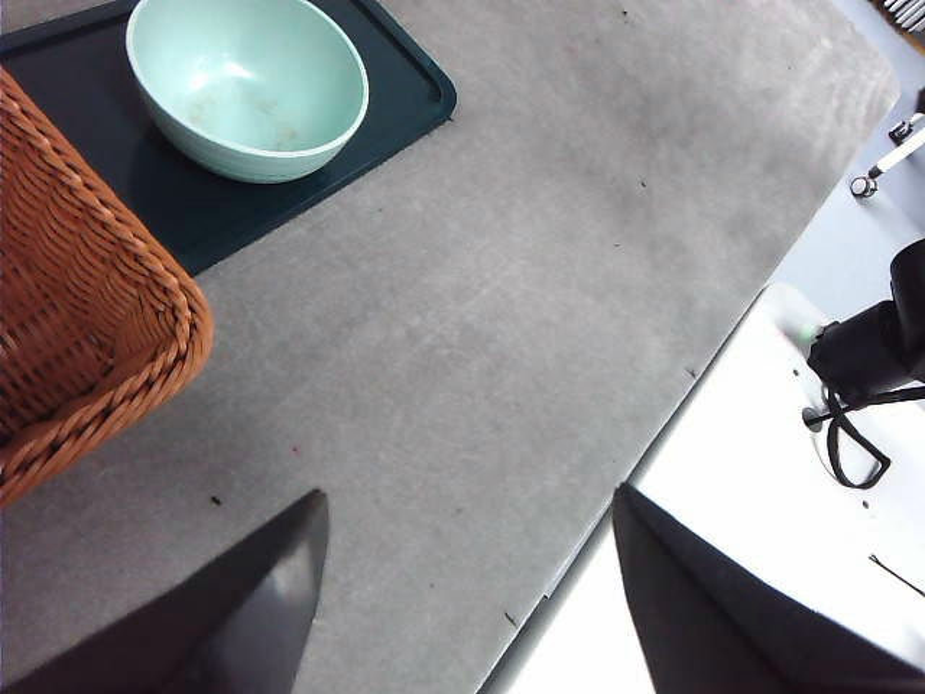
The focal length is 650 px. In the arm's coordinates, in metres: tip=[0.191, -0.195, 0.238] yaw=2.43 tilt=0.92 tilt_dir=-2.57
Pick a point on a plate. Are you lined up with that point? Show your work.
Plate: at (406, 80)
Where the gripper would land if lowered straight down: (312, 633)
Gap right in the picture ≈ 0.023 m
Gap up in the picture ≈ 0.356 m
Picture right, in the arm's axes = (cos(yaw), sin(yaw)) = (cos(2.43), sin(2.43)) = (-0.757, 0.653)
Picture up, in the arm's axes = (-sin(yaw), cos(yaw)) = (-0.653, -0.757)
Move = gap right × picture right + gap up × picture up = 0.023 × (-0.757, 0.653) + 0.356 × (-0.653, -0.757) = (-0.250, -0.254) m
Target = tip + move = (0.191, -0.195) + (-0.250, -0.254) = (-0.059, -0.449) m
Length of the move = √((-0.250)² + (-0.254)²) = 0.356 m
Lined up (within 0.02 m)? 0.356 ≥ 0.02, so no
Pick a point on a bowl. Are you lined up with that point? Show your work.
Bowl: at (247, 86)
Where the gripper would land if lowered straight down: (312, 633)
Gap right in the picture ≈ -0.076 m
Gap up in the picture ≈ 0.299 m
Picture right, in the arm's axes = (cos(yaw), sin(yaw)) = (cos(2.43), sin(2.43)) = (-0.757, 0.653)
Picture up, in the arm's axes = (-sin(yaw), cos(yaw)) = (-0.653, -0.757)
Move = gap right × picture right + gap up × picture up = -0.076 × (-0.757, 0.653) + 0.299 × (-0.653, -0.757) = (-0.138, -0.276) m
Target = tip + move = (0.191, -0.195) + (-0.138, -0.276) = (0.053, -0.471) m
Length of the move = √((-0.138)² + (-0.276)²) = 0.309 m
Lined up (within 0.02 m)? 0.309 ≥ 0.02, so no
